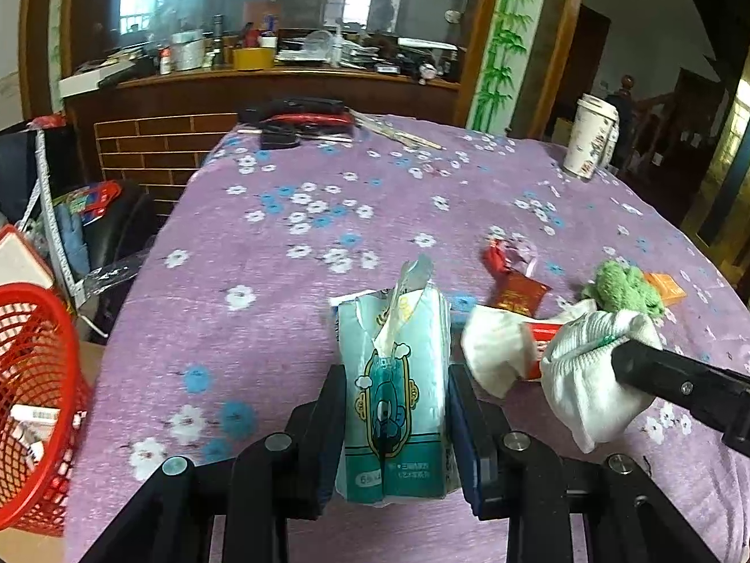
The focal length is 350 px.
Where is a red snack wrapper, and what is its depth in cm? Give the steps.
Position in the image: (518, 294)
Opposite edges: (498, 285), (538, 305)
Span in pixels = √((538 - 498)² + (305 - 285)²) = 45 px
Physical span ≈ 3.8 cm
Distance from the camera = focal length · physical span / span in pixels = 350 · 3.8 / 45 = 29.6 cm
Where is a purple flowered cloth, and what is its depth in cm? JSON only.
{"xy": [223, 335], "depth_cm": 22.9}
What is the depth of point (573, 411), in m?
0.134
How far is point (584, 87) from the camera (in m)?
3.722
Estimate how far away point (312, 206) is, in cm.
38.0
